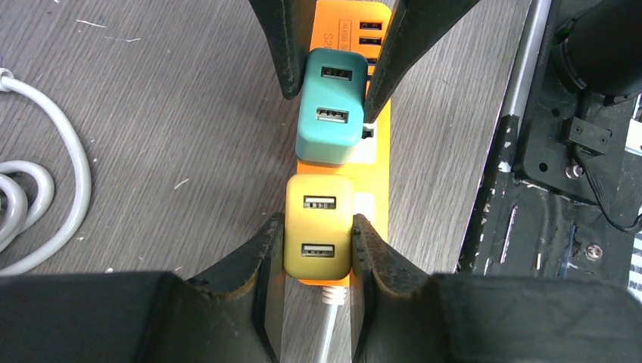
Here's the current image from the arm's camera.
**is the teal USB adapter down or up from the plug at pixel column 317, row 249 in the photo? choose one
a) up b) down**
a) up

**Quick check: is the plug less than 5 cm wide?
a) No b) Yes**
b) Yes

